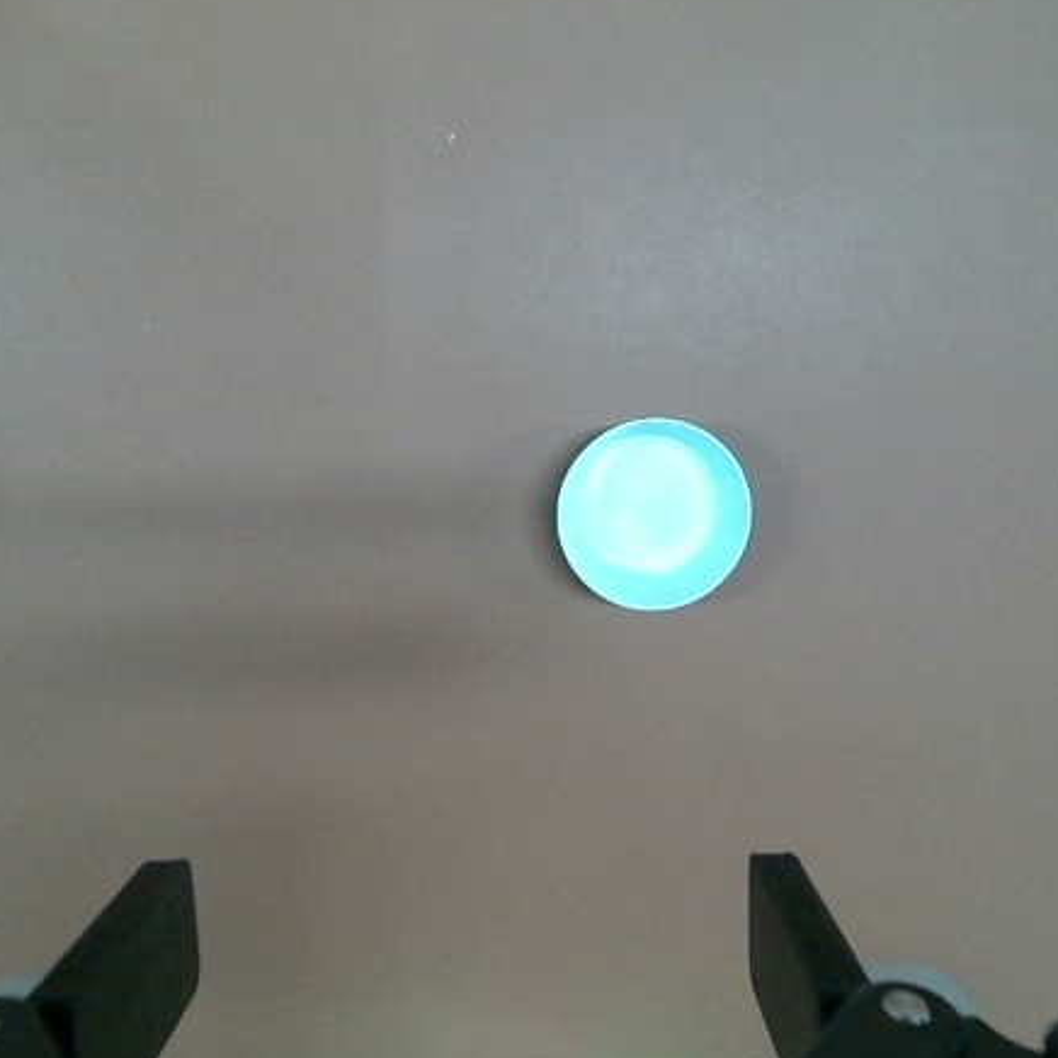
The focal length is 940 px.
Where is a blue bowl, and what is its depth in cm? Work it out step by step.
Position in the image: (656, 491)
Opposite edges: (559, 514), (751, 514)
Span in the image = 751 − 559 = 192 px
Actual span ≈ 12.0 cm
Depth = focal length × actual span ÷ span in the image = 940 × 12.0 ÷ 192 = 58.8 cm
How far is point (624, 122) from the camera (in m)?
0.575
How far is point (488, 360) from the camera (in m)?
0.602
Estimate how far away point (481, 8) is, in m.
0.563
